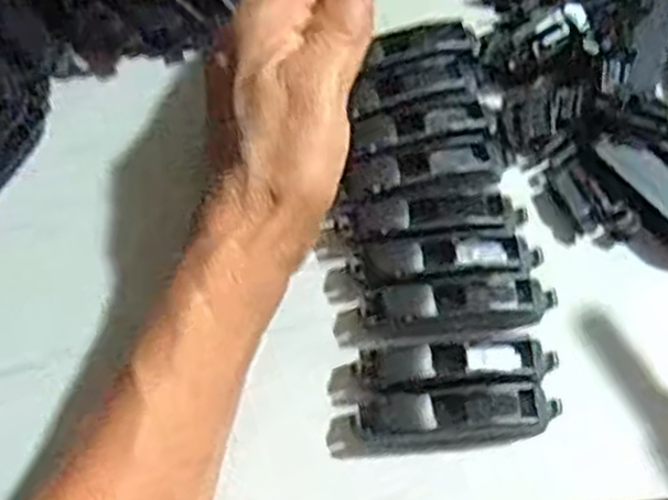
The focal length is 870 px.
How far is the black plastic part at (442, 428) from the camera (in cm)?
32.2
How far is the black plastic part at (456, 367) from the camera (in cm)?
32.8
